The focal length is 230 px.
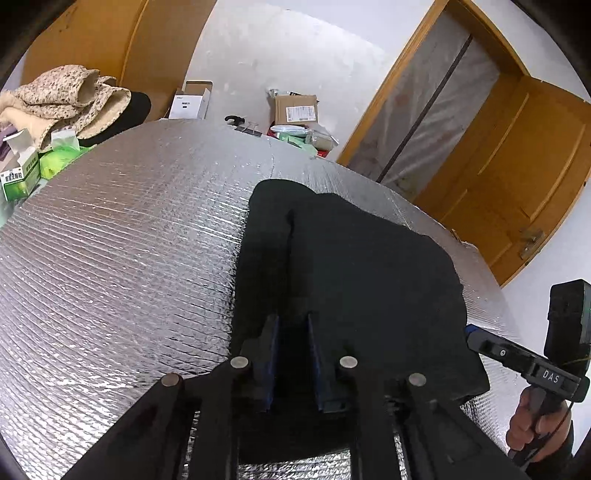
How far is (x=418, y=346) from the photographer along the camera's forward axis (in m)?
0.14

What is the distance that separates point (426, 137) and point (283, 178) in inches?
61.88

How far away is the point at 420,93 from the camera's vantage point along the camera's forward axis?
1.02 meters

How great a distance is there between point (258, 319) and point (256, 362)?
4.0 centimetres

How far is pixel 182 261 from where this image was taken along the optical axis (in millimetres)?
141

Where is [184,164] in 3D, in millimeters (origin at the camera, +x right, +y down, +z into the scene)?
(-120, -105, 216)

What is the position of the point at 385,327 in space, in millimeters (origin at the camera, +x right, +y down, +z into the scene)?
(63, 47, 141)

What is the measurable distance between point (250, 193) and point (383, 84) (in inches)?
44.91

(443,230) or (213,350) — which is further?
(443,230)

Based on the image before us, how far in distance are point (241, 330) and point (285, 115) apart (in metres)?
1.02

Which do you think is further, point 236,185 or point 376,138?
point 376,138

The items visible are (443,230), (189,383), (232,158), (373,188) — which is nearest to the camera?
(189,383)

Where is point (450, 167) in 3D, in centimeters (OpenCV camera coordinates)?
(116.3, -67.8, 127.9)

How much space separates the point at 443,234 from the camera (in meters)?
0.44

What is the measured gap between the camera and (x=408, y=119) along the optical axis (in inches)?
46.35

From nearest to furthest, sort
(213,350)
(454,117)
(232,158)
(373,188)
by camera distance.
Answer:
1. (213,350)
2. (232,158)
3. (373,188)
4. (454,117)

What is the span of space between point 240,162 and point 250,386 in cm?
26.0

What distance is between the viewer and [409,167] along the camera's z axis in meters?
1.43

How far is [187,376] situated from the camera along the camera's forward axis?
0.10 metres

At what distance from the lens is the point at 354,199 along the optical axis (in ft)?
1.05

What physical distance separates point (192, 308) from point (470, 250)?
68.8cm

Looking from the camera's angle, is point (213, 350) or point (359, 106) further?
point (359, 106)

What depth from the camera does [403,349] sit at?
137 mm
